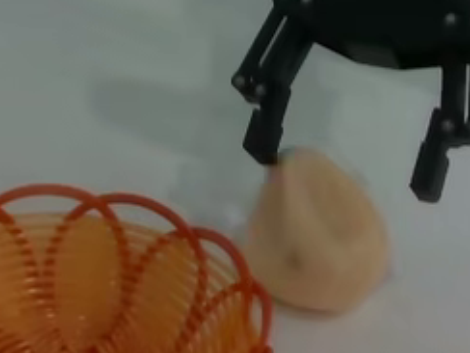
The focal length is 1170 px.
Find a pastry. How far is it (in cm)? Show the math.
Pixel: (318, 230)
Endpoints: (261, 185), (370, 294)
Size in the image = sqrt((370 - 261)^2 + (294 - 185)^2) = 154 px
True size: about 6.0 cm
Depth = focal length * true size / size in the image = 1170 * 6.0 / 154 = 45.6 cm
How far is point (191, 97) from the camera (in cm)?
60.5
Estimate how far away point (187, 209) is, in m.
0.507
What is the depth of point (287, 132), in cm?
58.8
